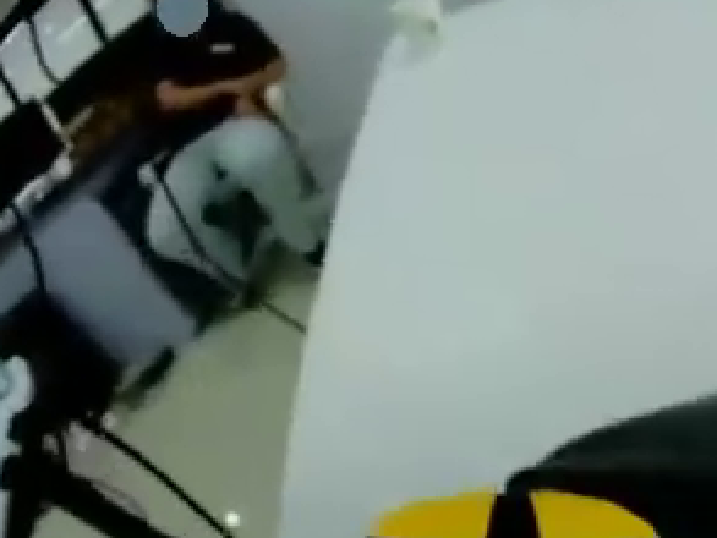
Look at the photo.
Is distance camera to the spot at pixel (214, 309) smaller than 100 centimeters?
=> No.
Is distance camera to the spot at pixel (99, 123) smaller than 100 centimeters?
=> No.
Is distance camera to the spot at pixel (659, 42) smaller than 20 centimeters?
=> No.
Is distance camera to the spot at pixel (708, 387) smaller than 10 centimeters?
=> No.
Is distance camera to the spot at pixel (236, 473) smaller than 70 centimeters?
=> No.
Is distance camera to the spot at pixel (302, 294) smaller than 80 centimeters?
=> No.
